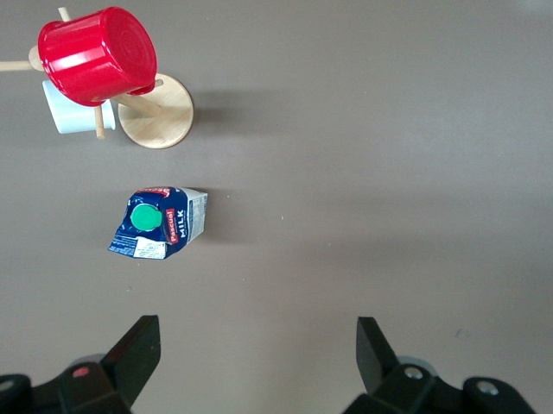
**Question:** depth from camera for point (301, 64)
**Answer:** 566 millimeters

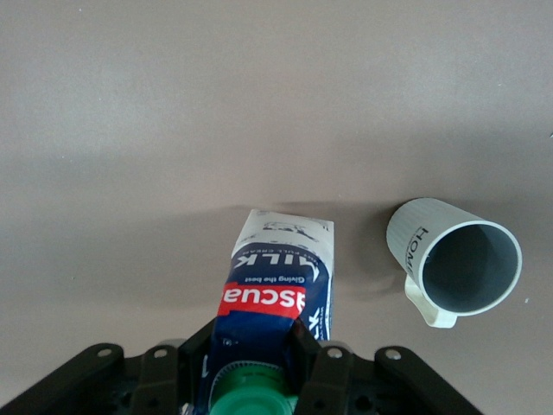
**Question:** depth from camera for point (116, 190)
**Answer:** 347 millimeters

